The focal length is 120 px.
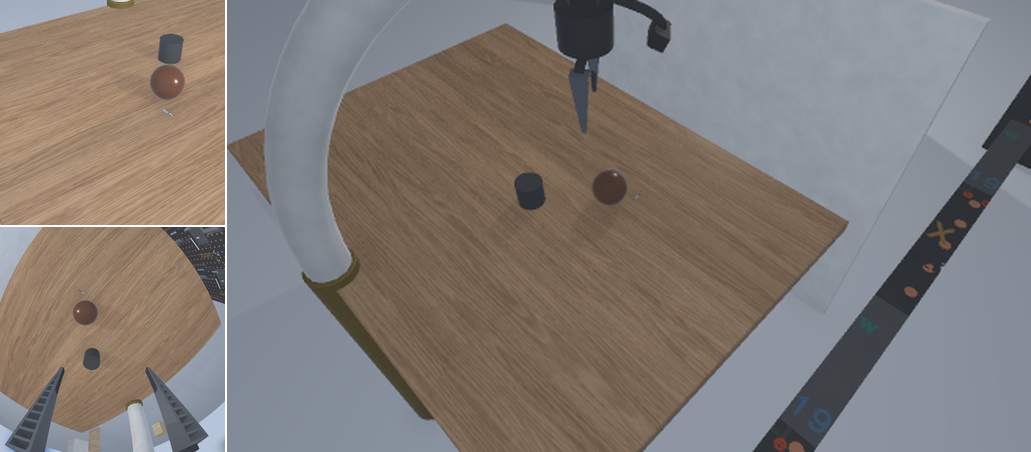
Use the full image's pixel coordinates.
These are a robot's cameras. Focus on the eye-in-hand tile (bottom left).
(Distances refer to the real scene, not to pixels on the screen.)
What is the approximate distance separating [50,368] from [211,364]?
2.021 meters

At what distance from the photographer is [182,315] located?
1.300 feet

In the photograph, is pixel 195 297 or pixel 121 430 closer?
pixel 195 297

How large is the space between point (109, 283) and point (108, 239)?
140 millimetres

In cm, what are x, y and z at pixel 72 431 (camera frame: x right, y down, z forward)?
(-73.4, 182.7, 187.9)

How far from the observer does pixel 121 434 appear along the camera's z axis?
2.061m

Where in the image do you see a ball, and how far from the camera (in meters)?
(85, 312), 0.293 meters

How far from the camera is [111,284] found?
1.092ft

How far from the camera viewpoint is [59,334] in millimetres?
381

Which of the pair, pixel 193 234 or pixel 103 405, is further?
pixel 103 405

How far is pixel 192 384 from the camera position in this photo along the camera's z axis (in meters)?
1.547

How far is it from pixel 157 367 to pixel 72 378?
0.350 m

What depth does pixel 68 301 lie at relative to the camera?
34.0 cm

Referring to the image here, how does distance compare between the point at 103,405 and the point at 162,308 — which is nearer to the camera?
the point at 162,308

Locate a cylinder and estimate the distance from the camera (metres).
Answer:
[91,359], 0.374 metres

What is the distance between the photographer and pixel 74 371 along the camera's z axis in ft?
1.485

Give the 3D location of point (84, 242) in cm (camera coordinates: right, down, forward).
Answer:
(-7.2, -27.5, 26.9)

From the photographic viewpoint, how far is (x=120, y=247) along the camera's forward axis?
0.287 meters

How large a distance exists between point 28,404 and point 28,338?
461mm
